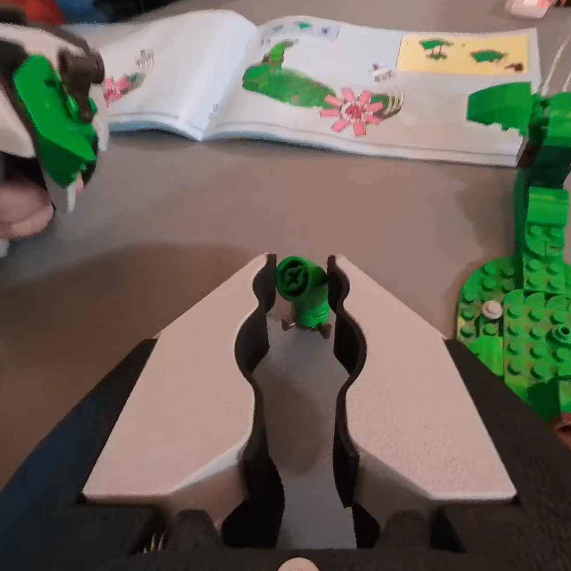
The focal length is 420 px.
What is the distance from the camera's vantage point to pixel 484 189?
0.211 m

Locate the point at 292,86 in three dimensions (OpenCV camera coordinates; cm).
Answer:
(0.6, -12.5, 26.4)

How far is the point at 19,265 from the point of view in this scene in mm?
225

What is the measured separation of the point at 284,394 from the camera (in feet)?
0.552

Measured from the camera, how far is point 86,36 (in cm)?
34.3

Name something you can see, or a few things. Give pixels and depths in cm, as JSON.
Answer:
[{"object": "smooth worktop", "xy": [236, 207], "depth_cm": 22.7}, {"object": "open instruction booklet", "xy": [290, 78], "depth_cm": 26.9}, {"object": "studded round lego base plate", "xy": [542, 341], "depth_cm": 15.4}]

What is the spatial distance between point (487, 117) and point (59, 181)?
166 millimetres

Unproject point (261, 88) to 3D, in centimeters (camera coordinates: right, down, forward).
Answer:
(-1.4, -12.4, 26.6)

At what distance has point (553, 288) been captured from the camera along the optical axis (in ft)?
0.538

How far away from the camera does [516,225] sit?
0.191 meters

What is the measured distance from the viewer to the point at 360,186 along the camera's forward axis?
22.3 cm

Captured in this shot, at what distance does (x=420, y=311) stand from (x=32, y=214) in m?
0.187

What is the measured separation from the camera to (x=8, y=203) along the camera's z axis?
0.193 m

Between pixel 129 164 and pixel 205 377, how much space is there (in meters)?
0.209
